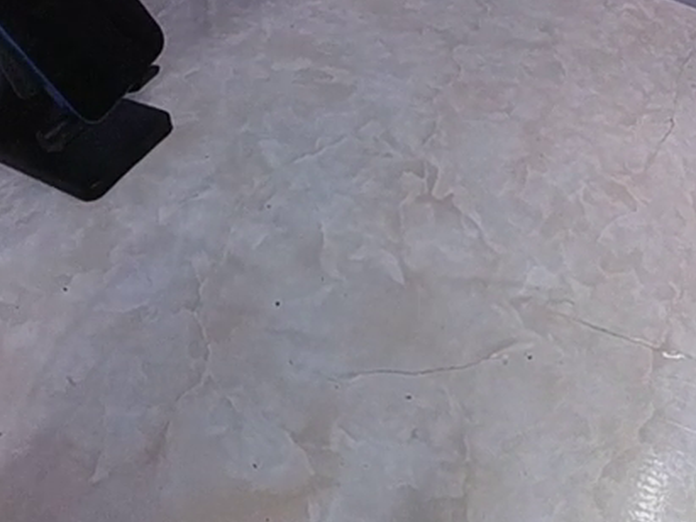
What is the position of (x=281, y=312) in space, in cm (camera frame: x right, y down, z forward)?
(-2.7, 2.1, 23.9)

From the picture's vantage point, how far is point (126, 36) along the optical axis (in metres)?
0.272

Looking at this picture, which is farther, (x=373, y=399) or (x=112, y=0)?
(x=112, y=0)

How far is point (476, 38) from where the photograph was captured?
393mm

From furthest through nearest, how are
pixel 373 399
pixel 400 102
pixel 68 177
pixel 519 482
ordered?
pixel 400 102
pixel 68 177
pixel 373 399
pixel 519 482

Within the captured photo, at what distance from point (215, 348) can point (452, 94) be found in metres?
0.210

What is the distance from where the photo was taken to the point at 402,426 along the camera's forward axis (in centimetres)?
20.7

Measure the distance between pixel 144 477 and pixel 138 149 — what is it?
176 mm

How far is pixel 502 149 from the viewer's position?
31.0 centimetres

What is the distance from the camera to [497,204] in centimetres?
28.2

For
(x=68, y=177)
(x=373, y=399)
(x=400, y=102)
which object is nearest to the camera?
(x=373, y=399)

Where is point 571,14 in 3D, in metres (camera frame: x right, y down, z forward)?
(0.176, -0.201, 0.432)

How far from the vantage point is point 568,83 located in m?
0.358

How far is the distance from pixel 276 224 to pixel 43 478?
0.487 feet

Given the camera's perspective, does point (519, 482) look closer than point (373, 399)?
Yes

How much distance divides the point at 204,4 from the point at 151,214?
0.761 feet

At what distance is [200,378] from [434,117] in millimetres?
195

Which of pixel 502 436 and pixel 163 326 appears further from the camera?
pixel 163 326

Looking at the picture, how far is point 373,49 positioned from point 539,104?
11.4cm

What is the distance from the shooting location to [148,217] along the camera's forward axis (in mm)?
275

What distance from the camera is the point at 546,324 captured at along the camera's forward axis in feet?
0.773

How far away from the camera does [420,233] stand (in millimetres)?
269

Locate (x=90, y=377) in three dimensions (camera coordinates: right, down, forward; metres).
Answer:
(-0.102, 0.044, 0.219)
